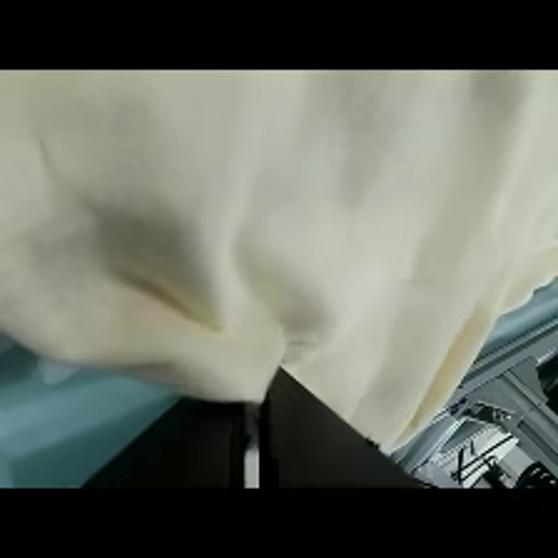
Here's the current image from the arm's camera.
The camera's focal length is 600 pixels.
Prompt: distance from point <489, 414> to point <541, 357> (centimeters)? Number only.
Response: 7.6

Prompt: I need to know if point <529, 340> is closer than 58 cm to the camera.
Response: Yes

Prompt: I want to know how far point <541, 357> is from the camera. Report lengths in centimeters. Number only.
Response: 41.1

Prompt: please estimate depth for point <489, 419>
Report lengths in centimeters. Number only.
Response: 36.6

